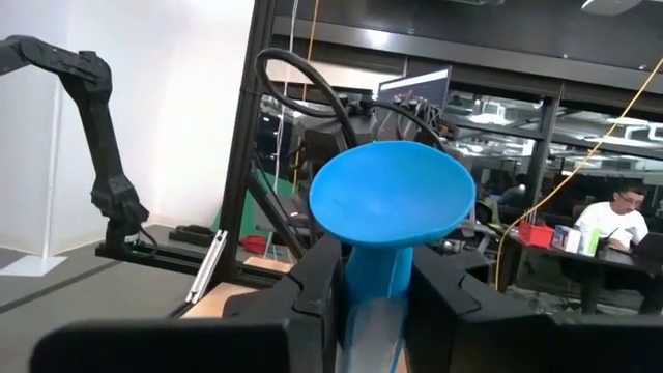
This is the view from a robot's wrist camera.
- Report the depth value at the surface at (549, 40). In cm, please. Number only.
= 303
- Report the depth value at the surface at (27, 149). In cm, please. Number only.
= 239
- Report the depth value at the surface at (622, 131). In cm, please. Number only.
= 317
